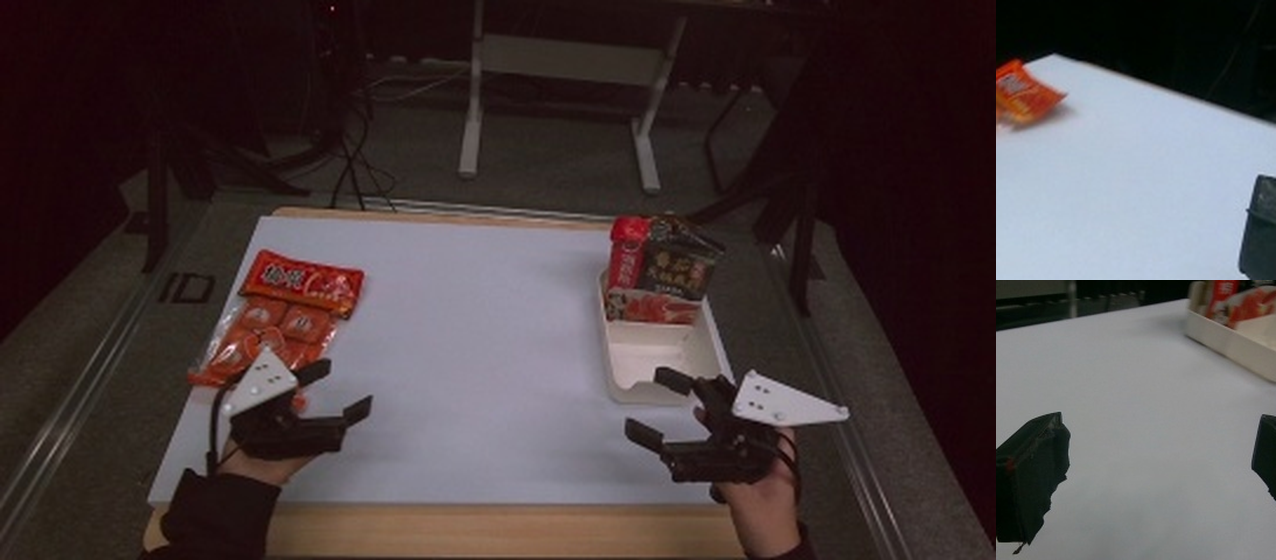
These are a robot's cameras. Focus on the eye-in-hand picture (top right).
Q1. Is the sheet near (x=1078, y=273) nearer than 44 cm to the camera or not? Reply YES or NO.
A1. YES

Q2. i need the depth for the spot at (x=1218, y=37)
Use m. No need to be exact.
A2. roughly 1.68 m

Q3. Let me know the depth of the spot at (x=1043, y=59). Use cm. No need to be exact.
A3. roughly 78 cm

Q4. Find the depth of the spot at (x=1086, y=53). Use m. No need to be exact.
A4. roughly 1.78 m

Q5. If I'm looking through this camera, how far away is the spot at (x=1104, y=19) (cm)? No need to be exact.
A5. roughly 169 cm

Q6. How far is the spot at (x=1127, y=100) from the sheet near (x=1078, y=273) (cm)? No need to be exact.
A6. roughly 33 cm

